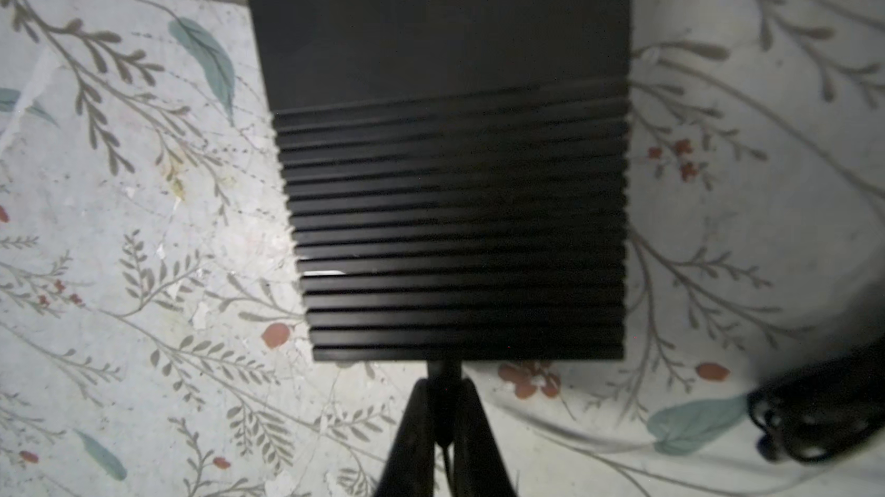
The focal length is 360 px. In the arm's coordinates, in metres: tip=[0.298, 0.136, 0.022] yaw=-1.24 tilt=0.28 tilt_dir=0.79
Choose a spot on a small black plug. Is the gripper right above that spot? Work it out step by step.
Small black plug: at (442, 371)
Going straight down, the gripper lands at: (447, 361)
Error right in the image ≈ 0.001 m
Error up in the image ≈ 0.013 m (measured in the arm's xy plane; from this camera angle, the point appears below the landing spot)
Image right, in the arm's axes = (cos(yaw), sin(yaw)) = (cos(-1.24), sin(-1.24)) = (0.325, -0.946)
Image up, in the arm's axes = (-sin(yaw), cos(yaw)) = (0.946, 0.325)
Move = error right * image right + error up * image up = 0.001 * (0.325, -0.946) + 0.013 * (0.946, 0.325) = (0.013, 0.003) m
Target = tip + move = (0.298, 0.136) + (0.013, 0.003) = (0.311, 0.139) m
Length of the move = sqrt(0.013^2 + 0.003^2) = 0.013 m
Lined up (within 0.02 m)? 0.013 < 0.02, so yes
